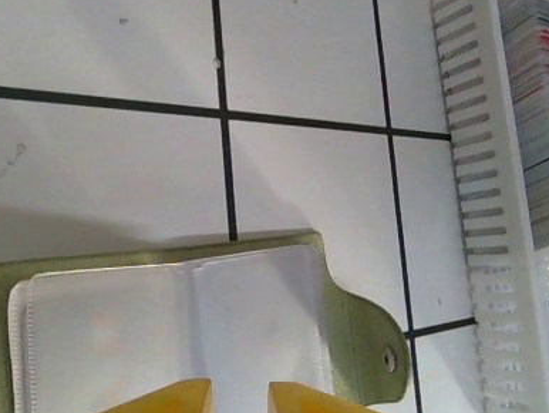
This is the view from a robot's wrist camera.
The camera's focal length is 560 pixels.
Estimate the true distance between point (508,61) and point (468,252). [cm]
10.0 cm.
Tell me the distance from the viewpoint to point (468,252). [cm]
31.1 cm.
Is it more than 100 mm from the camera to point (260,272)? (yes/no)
Yes.
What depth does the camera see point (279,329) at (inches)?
8.4 in.
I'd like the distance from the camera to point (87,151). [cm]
18.6 cm.
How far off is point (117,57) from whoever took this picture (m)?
0.197 m.
